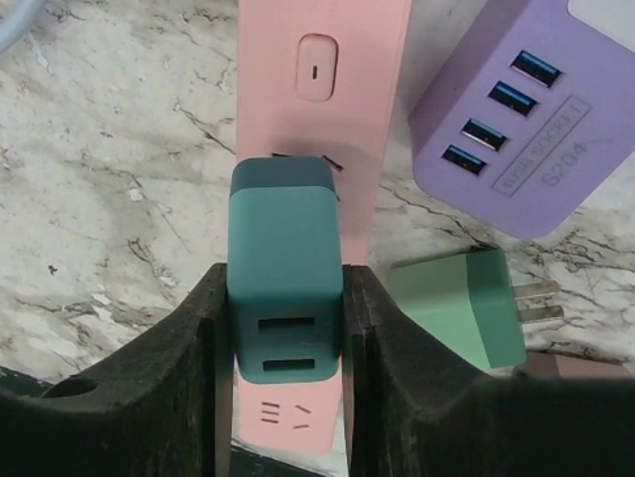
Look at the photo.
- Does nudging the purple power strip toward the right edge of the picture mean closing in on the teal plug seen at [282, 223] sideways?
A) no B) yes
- A)
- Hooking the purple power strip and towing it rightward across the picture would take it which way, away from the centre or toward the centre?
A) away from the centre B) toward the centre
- A)
